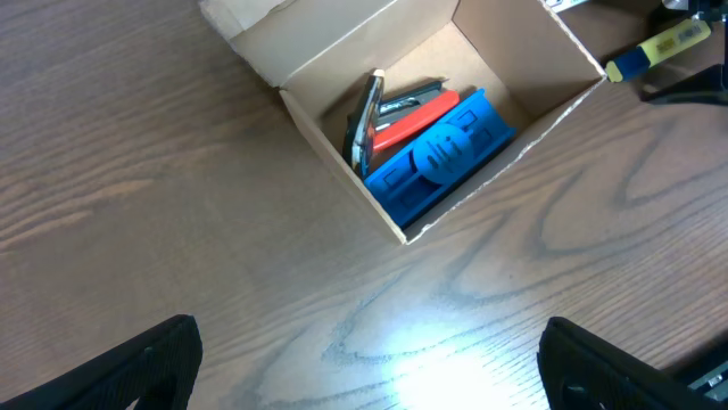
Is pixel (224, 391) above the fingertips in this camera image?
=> No
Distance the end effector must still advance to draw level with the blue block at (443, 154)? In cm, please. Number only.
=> 23.8
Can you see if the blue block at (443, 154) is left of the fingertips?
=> No
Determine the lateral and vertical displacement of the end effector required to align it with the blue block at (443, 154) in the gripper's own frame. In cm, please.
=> right: 6.6 and down: 2.9
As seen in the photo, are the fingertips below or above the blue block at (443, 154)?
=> Below
